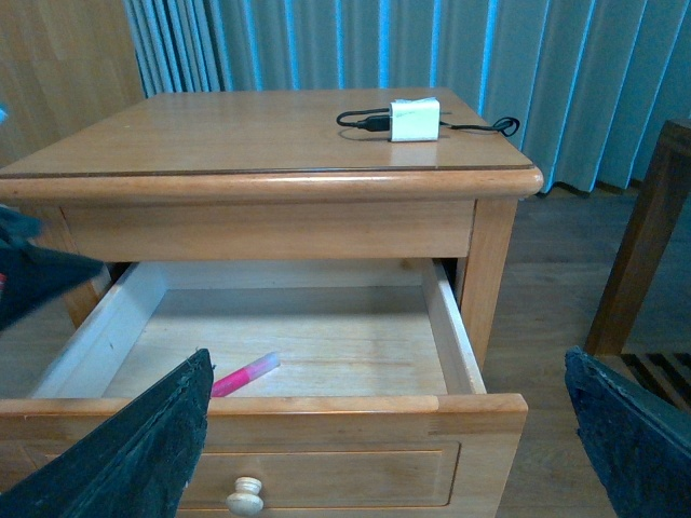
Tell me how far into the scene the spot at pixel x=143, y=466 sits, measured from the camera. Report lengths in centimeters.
approx. 7.2 cm
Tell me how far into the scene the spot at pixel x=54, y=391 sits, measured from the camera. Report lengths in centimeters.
approx. 34.0 cm
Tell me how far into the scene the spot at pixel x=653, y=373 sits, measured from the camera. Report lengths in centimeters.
approx. 77.9 cm
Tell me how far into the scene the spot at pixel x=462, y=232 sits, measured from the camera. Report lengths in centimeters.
approx. 39.5 cm
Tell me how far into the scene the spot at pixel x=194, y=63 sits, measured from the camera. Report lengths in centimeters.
approx. 124.2 cm
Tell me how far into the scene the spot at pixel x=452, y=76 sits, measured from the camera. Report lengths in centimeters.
approx. 147.7 cm
